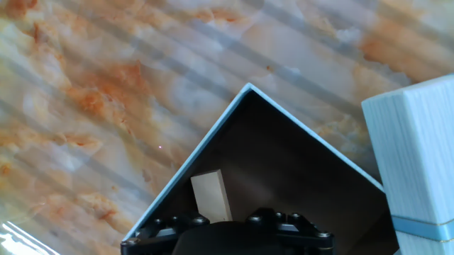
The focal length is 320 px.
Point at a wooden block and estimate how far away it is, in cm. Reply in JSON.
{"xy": [208, 187], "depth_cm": 26.8}
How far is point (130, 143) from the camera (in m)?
0.30
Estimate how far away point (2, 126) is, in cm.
31.9
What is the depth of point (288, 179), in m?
0.27
